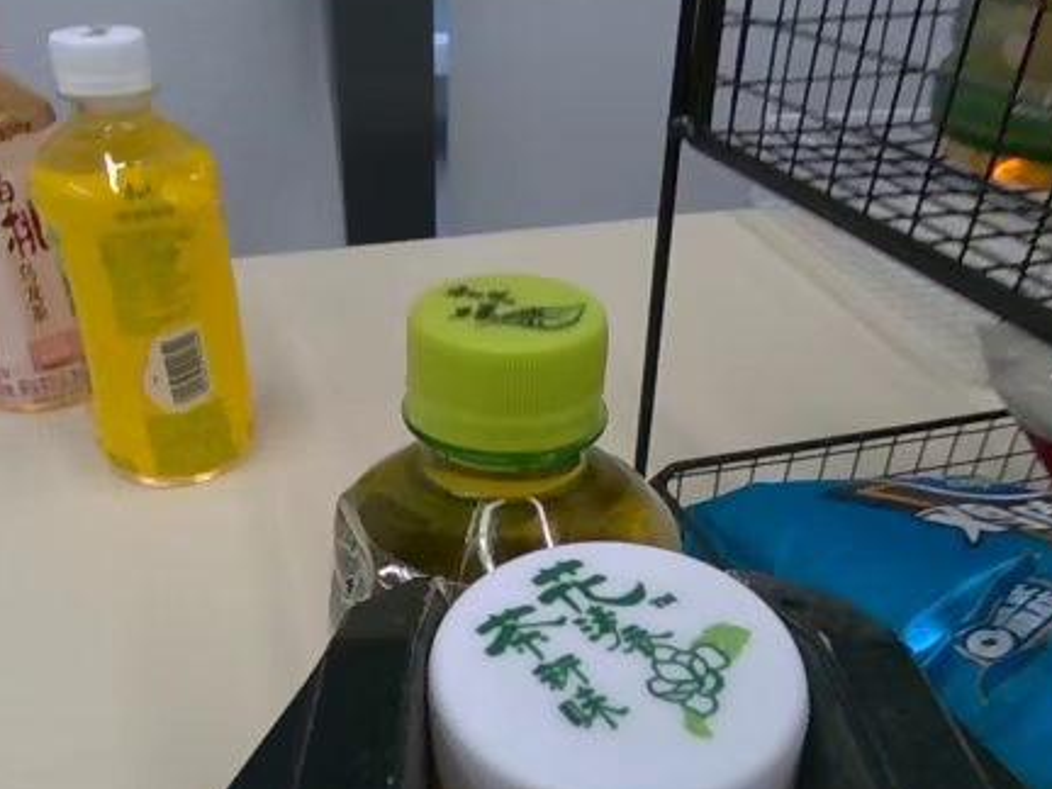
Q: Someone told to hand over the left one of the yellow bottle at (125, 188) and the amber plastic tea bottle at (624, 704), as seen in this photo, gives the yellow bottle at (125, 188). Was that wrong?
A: no
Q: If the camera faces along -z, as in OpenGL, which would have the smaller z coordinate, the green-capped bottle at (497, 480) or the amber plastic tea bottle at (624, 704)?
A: the green-capped bottle
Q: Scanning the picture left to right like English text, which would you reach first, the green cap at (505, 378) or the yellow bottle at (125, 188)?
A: the yellow bottle
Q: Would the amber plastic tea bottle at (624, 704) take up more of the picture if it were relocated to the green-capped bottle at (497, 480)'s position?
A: no
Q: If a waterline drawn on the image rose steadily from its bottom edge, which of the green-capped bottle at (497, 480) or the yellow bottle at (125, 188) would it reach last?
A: the yellow bottle
